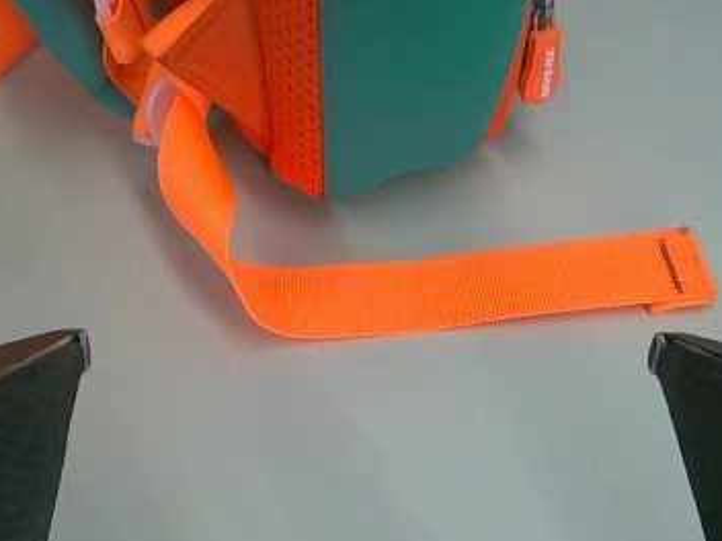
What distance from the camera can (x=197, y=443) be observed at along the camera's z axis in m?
0.19

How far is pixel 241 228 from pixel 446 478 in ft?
0.30

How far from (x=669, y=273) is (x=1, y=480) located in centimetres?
19.0

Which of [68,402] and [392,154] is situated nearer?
[68,402]

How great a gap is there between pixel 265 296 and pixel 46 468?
127mm

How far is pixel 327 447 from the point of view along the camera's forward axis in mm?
192

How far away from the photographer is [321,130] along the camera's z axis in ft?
0.66

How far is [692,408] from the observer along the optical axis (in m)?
0.10

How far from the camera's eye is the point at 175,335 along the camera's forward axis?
208 millimetres

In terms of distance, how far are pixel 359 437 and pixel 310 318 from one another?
0.112ft

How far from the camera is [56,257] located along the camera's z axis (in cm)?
21.8

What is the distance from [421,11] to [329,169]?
4.8 centimetres

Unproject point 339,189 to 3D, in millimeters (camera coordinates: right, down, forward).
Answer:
(-6, -21, 215)

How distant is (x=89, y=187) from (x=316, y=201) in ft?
0.22

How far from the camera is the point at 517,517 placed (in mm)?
183

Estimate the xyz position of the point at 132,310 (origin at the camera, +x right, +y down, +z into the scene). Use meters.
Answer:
(-0.061, 0.011, 0.211)

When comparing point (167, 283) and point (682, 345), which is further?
point (167, 283)

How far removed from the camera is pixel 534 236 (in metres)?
0.23

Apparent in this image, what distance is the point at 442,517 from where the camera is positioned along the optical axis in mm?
184

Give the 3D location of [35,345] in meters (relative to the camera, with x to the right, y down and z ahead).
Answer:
(-0.037, 0.009, 0.089)

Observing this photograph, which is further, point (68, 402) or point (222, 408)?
point (222, 408)
